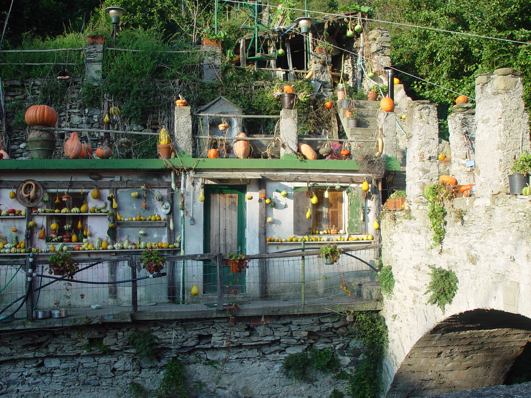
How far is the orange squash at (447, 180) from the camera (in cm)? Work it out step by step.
Endpoints: (439, 179), (457, 181)
Physical size ~ 33.0 cm
Size in the image = sqrt((457 - 439)**2 + (181 - 179)**2) = 18 px
Focal length ~ 420 px
Distance from the camera = focal length * physical size / size in the image = 420 * 33.0 / 18 = 770.0 cm
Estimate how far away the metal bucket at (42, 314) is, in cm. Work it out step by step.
Endpoints: (33, 314), (51, 314)
Physical size ~ 30.7 cm
Size in the image = 51 - 33 = 18 px
Distance from the camera = focal length * physical size / size in the image = 420 * 30.7 / 18 = 716.3 cm
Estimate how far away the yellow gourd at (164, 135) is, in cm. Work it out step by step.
Endpoints: (164, 126), (164, 144)
Physical size ~ 37.8 cm
Size in the image = 144 - 126 = 18 px
Distance from the camera = focal length * physical size / size in the image = 420 * 37.8 / 18 = 882.0 cm
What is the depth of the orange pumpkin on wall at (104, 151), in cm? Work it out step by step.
Endpoints: (95, 152), (111, 152)
Physical size ~ 37.3 cm
Size in the image = 111 - 95 = 16 px
Distance from the camera = focal length * physical size / size in the image = 420 * 37.3 / 16 = 979.1 cm
